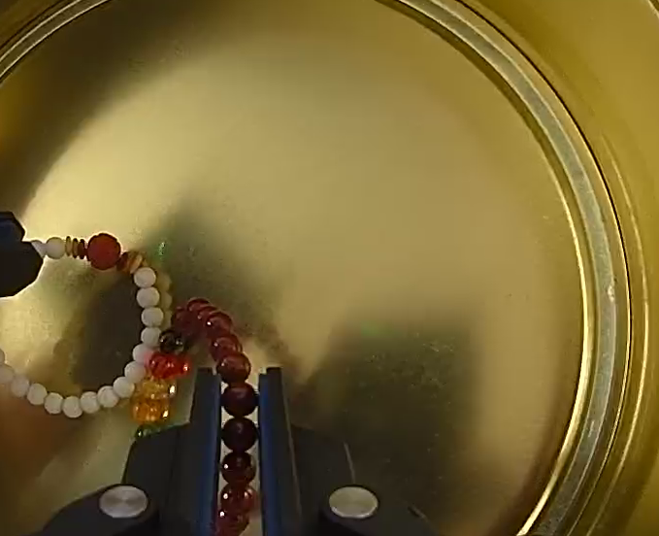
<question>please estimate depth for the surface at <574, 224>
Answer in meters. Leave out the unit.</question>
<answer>0.158</answer>
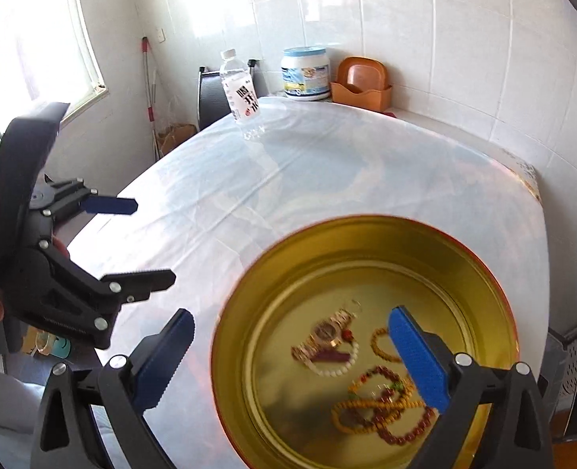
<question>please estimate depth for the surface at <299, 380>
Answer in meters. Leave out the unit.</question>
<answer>0.215</answer>
